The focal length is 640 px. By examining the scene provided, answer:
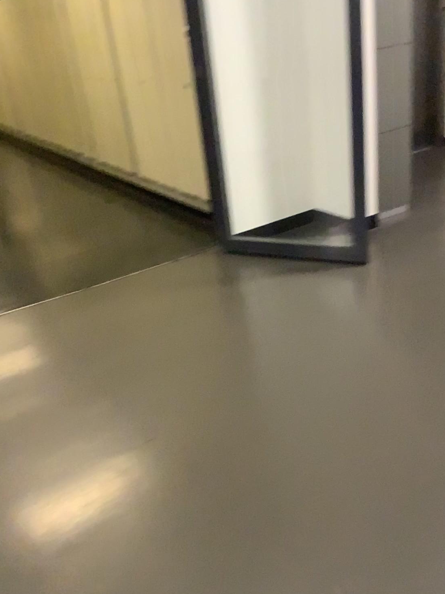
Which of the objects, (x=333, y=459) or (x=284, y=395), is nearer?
(x=333, y=459)

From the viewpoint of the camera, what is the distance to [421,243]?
3.83 meters

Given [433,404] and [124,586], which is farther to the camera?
[433,404]

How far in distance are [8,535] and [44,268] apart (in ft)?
8.07

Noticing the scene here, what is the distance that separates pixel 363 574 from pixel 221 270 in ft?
7.70

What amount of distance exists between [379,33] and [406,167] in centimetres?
109

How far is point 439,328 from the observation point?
2.86 meters

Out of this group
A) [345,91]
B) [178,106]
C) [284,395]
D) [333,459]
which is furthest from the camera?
[178,106]

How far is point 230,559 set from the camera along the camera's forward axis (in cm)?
184

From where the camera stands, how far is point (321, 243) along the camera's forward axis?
4.04 meters

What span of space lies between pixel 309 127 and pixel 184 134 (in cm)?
86

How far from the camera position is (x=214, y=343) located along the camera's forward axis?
304 centimetres

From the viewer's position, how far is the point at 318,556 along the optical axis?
1.80m

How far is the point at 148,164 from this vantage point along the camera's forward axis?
495 cm

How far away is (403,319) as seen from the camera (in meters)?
3.00

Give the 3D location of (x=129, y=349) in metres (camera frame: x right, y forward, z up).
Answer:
(-0.44, 3.09, -0.25)

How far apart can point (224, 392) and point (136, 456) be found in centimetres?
49

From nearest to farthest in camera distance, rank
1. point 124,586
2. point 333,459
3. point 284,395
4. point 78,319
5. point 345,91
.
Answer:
point 124,586, point 333,459, point 284,395, point 78,319, point 345,91

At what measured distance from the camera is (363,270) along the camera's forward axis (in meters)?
3.59

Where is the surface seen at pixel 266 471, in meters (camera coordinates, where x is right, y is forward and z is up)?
(0.15, 2.17, -0.59)

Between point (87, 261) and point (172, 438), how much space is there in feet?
7.00

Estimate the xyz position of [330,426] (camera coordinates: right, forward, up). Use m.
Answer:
(0.40, 2.36, -0.48)
